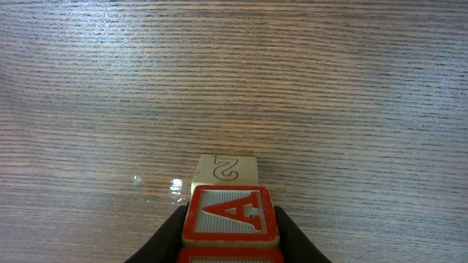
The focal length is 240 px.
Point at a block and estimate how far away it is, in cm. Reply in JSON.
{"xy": [229, 219], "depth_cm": 7.7}
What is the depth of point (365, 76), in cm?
11.3
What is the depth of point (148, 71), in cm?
11.7
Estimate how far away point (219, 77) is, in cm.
11.6
